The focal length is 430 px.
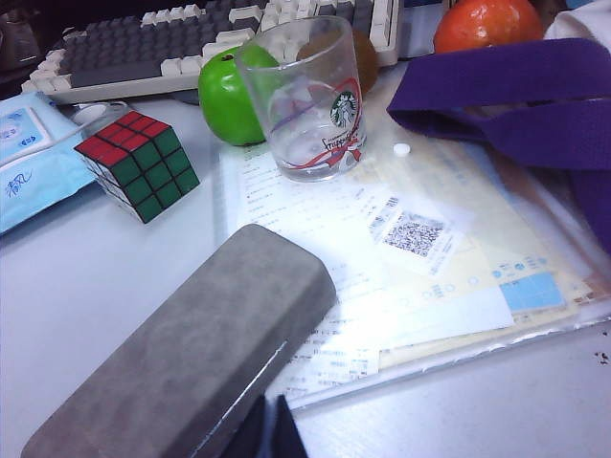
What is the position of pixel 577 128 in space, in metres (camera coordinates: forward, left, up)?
(0.216, -0.135, 0.050)

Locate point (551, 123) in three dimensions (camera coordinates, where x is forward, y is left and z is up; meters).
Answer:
(0.228, -0.129, 0.055)

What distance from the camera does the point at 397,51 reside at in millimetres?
400

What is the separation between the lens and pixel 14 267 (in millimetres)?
346

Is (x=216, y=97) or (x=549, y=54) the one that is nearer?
(x=549, y=54)

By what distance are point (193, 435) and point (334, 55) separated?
220mm

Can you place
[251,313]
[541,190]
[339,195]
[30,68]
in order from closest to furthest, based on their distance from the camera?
1. [251,313]
2. [541,190]
3. [339,195]
4. [30,68]

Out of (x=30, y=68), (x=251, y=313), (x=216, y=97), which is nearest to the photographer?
(x=251, y=313)

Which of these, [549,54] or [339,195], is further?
[339,195]

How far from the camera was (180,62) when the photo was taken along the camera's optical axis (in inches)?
18.17

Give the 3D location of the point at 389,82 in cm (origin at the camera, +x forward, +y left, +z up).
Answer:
(39.8, -7.7, 13.4)

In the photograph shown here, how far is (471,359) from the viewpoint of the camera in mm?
212

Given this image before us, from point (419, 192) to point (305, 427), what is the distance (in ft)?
0.53

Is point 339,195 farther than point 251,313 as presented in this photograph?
Yes

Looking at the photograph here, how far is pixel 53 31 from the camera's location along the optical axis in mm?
576

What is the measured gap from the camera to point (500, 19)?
0.31m

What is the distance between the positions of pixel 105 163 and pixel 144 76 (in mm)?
197

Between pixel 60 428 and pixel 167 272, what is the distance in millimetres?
121

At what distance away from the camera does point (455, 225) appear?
0.857ft

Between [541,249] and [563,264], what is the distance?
0.54 inches

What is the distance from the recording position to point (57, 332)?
287 millimetres

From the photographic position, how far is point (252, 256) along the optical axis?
23.5 cm

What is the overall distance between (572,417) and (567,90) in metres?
0.16
